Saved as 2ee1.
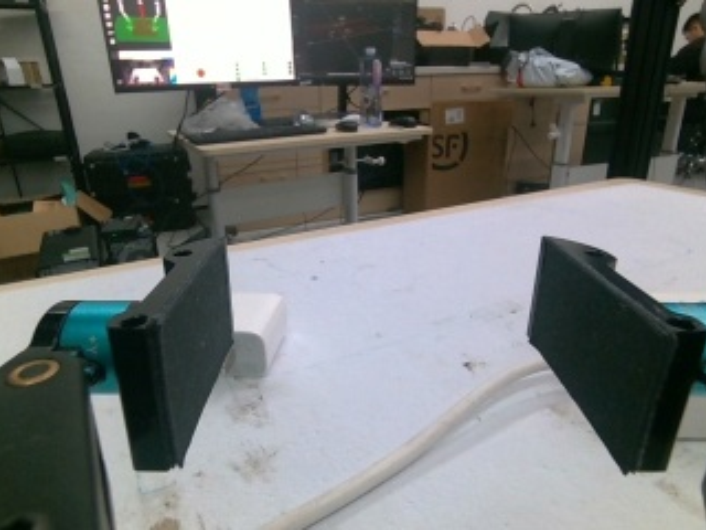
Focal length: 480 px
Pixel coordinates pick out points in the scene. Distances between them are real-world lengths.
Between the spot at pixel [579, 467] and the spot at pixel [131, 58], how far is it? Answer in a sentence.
The spot at pixel [131, 58] and the spot at pixel [579, 467] are 5.5 feet apart.
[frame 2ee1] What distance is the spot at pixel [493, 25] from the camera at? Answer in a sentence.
The camera is separated from the spot at pixel [493, 25] by 8.5 feet.
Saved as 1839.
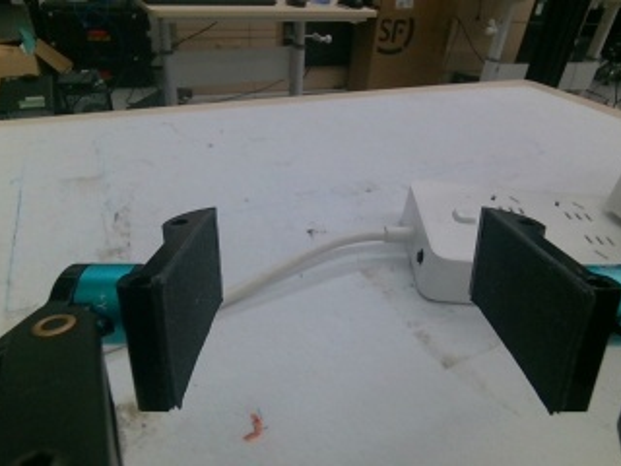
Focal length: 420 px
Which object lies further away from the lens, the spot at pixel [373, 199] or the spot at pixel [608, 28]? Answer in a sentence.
Of the pair the spot at pixel [373, 199] and the spot at pixel [608, 28], the one farther out is the spot at pixel [608, 28].
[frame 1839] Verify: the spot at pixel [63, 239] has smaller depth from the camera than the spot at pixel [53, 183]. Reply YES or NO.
YES.
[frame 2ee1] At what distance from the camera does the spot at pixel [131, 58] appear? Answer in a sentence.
The z-distance from the camera to the spot at pixel [131, 58] is 4.9 feet.
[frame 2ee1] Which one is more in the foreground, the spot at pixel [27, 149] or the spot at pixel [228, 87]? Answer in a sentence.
Of the two, the spot at pixel [27, 149] and the spot at pixel [228, 87], the one nearest the camera is the spot at pixel [228, 87].
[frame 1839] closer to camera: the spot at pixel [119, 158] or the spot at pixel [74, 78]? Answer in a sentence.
Looking at the spot at pixel [119, 158] and the spot at pixel [74, 78], what sits nearer the lens is the spot at pixel [119, 158].
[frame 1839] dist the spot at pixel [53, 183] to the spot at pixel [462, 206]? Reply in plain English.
Straight-line distance, the spot at pixel [53, 183] to the spot at pixel [462, 206]: 0.9 feet.
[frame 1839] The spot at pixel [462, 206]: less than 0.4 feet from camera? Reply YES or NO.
NO.
